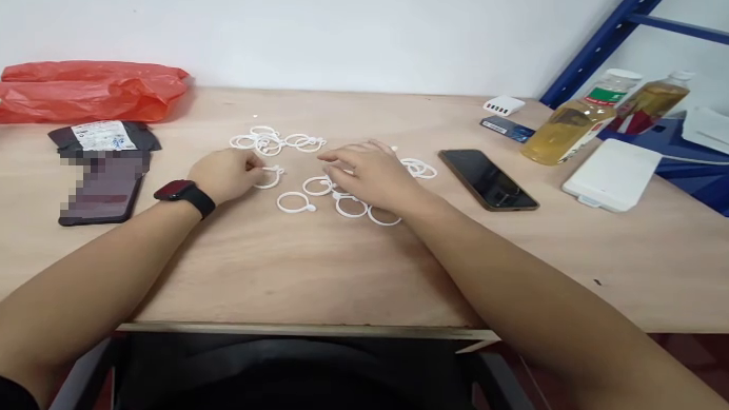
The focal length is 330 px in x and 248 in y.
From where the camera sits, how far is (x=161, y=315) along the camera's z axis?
32.5 cm

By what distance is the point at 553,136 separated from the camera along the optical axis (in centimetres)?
61.6

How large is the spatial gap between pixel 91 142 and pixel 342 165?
1.313 feet

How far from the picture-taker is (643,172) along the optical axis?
61.7 cm

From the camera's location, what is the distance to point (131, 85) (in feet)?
1.470

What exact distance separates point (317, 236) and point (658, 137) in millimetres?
942

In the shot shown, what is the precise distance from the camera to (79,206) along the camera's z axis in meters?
0.356

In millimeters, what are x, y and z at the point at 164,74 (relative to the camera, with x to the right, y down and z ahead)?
(-388, -333, 519)

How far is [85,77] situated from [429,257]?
0.736m

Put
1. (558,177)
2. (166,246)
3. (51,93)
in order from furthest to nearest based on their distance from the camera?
(558,177)
(51,93)
(166,246)

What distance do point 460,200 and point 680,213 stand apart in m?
0.317

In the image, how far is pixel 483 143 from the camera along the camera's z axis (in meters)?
0.657

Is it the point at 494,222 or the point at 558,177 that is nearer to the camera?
the point at 494,222

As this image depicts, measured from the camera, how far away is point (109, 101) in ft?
1.428

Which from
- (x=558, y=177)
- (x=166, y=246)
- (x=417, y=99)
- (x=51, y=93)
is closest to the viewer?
(x=166, y=246)

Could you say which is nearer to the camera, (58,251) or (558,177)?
(58,251)

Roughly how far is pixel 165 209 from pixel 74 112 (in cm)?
35.9

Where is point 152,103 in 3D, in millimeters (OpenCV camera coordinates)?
(-381, -234, 488)

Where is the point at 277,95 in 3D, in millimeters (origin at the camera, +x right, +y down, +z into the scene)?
(-184, -317, 654)

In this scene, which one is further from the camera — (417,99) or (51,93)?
(417,99)

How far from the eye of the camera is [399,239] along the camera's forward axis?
446 millimetres

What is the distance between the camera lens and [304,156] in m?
0.513

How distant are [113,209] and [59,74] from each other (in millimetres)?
456
